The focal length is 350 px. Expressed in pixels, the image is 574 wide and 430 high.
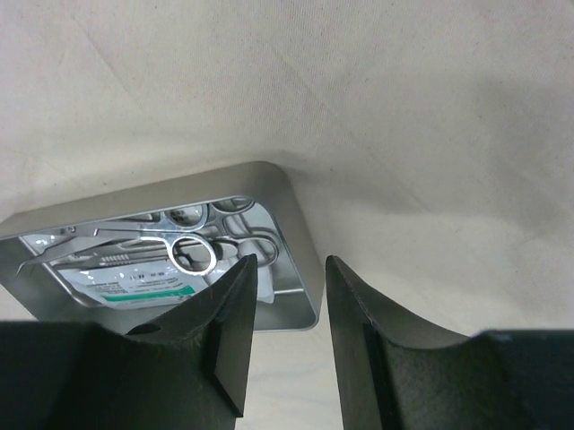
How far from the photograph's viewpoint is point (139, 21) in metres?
0.133

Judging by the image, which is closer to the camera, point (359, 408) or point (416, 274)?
point (359, 408)

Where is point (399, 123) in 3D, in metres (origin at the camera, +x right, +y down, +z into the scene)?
(0.041, -0.038, 0.138)

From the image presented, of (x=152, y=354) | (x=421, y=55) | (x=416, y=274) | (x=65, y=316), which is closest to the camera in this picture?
(x=152, y=354)

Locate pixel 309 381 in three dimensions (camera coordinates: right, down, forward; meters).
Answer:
(0.012, 0.126, 0.276)

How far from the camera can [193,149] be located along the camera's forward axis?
6.44 inches

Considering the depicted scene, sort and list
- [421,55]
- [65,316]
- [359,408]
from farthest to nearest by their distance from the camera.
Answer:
[65,316] → [421,55] → [359,408]

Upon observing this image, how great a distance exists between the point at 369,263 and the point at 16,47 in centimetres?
18.9

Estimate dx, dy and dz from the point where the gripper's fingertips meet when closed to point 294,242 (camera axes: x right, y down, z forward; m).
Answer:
(0.002, -0.008, 0.015)

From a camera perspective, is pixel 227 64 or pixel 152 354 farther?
pixel 227 64

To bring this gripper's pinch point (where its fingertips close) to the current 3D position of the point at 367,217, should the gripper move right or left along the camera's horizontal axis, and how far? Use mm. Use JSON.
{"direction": "right", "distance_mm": 36}

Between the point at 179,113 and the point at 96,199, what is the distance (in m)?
0.078

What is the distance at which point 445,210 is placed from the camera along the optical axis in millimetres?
158

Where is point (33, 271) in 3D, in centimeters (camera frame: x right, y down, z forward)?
(-17.2, 3.4, 23.0)

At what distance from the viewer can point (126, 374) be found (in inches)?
1.59

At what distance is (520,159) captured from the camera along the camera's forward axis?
138mm

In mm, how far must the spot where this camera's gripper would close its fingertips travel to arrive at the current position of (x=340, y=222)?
38

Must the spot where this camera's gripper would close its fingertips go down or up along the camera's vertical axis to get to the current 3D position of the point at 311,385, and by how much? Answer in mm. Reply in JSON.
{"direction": "down", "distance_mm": 114}

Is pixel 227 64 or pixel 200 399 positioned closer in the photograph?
pixel 200 399

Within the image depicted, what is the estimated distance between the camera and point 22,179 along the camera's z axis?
0.199 m

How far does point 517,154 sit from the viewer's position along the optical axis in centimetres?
13.7

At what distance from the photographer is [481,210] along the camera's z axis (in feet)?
0.506

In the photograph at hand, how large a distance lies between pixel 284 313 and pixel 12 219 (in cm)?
17.5

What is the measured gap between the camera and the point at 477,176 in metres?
0.145

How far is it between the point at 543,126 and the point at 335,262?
92mm

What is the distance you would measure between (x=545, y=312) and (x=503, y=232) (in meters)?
0.063
